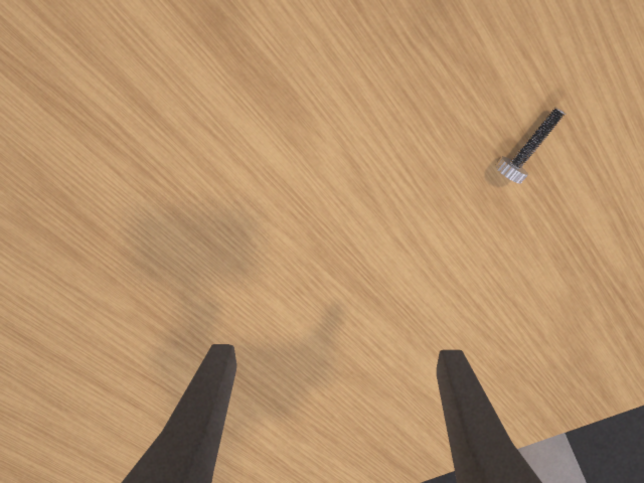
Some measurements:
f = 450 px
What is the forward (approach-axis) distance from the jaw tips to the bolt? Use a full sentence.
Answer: Only counting the approach direction, the bolt is forward of the fingertip plane by 97 mm.
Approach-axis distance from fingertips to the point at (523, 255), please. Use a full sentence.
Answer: The along-axis distance from the fingertips to the point at (523, 255) works out to 107 mm.
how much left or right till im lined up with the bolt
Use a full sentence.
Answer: The left-right offset of the bolt with respect to the end effector is 80 mm to the right.
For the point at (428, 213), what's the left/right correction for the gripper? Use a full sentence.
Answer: Seen from the wrist camera, the point at (428, 213) is offset from the fingertips by 46 mm to the right.
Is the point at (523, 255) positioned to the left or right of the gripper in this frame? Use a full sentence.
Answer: To reach the point at (523, 255), the hand has to go right.
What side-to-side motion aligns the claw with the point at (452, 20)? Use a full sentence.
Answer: In the left-right direction, the point at (452, 20) is displaced from the claw by 44 mm to the right.
